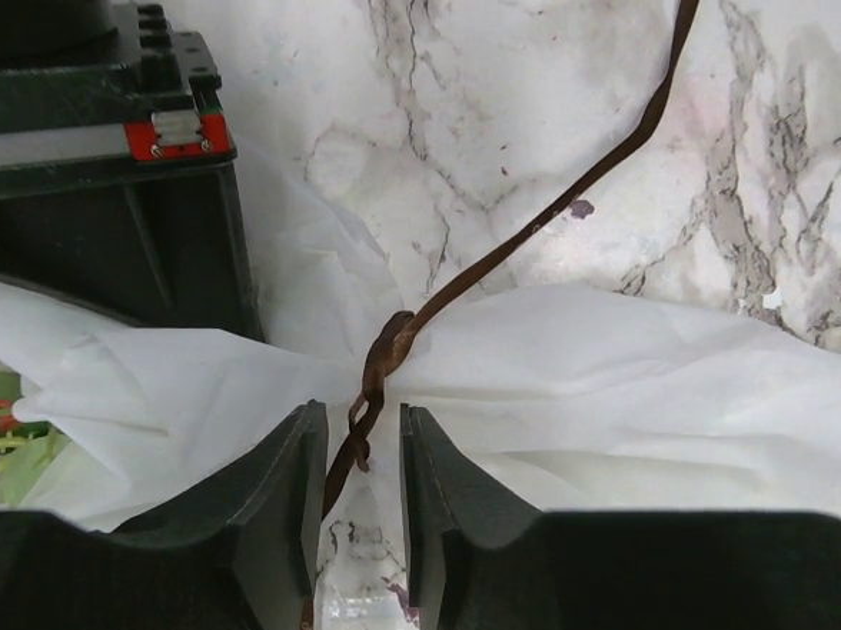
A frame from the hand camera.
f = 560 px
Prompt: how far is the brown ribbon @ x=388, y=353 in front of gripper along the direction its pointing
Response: approximately 3.1 centimetres

